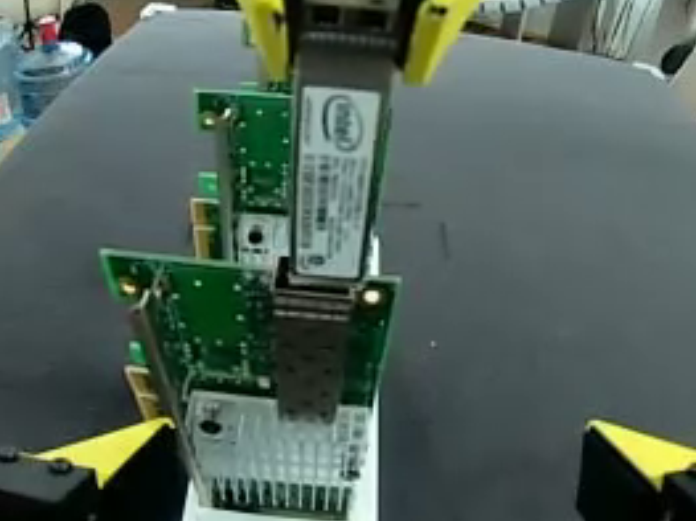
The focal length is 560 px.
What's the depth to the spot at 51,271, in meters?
0.308 m
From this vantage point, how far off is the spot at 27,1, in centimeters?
160.1 cm
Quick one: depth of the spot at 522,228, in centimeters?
37.7 cm
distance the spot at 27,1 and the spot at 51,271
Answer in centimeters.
186.5 cm
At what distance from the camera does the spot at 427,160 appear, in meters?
0.432 m
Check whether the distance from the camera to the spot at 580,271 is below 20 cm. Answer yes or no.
no
